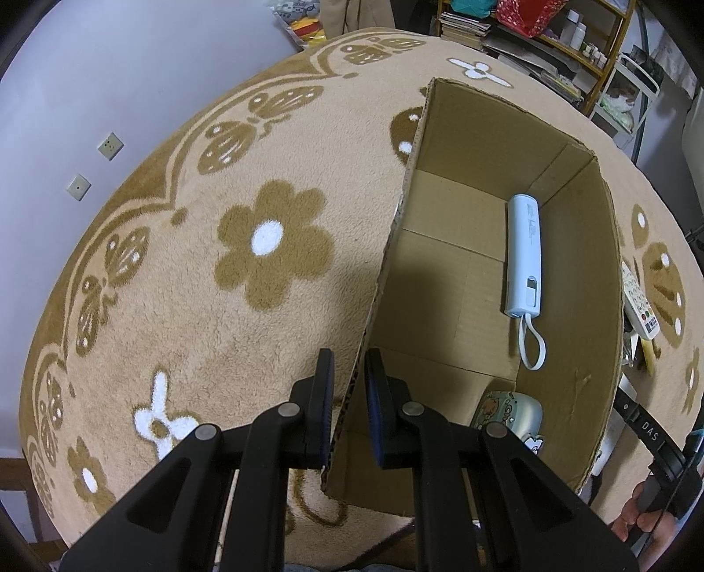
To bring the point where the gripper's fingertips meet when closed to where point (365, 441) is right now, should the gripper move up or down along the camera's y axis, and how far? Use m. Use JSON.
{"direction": "down", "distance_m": 0.075}

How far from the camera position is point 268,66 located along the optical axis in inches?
13.90

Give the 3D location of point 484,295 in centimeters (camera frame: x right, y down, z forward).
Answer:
(11.0, 0.6, 20.1)

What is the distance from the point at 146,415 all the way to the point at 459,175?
37.3cm

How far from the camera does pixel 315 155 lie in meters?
0.250

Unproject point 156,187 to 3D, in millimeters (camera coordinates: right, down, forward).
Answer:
(-253, -133, 275)

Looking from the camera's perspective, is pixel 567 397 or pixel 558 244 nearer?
pixel 567 397

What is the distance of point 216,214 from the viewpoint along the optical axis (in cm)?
24.0

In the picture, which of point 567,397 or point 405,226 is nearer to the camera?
point 567,397

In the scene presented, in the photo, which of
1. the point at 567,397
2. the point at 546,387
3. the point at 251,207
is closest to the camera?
the point at 567,397

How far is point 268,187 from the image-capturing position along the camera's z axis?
24.3cm

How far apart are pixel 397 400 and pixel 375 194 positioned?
0.190 metres

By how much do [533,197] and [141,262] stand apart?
39.9 cm

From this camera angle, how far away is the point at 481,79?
0.925 ft

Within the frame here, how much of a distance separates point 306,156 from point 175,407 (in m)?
0.271

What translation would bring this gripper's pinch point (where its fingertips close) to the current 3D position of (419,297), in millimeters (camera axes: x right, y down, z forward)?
(54, -27, 73)

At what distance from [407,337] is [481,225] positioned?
0.392 ft

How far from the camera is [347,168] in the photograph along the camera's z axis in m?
0.242

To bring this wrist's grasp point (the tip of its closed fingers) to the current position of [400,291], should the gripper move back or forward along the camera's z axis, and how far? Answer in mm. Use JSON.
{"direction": "forward", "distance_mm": 75}

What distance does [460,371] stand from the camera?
0.188 m

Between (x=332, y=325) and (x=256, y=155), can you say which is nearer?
(x=332, y=325)

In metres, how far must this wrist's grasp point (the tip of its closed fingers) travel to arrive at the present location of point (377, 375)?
0.039

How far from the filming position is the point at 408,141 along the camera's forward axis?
9.67 inches

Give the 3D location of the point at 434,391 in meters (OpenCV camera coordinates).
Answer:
(0.064, 0.077, 0.185)

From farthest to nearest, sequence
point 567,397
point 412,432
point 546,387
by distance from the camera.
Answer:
point 546,387, point 567,397, point 412,432

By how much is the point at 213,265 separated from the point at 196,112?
1.044 feet

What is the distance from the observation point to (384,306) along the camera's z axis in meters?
0.204
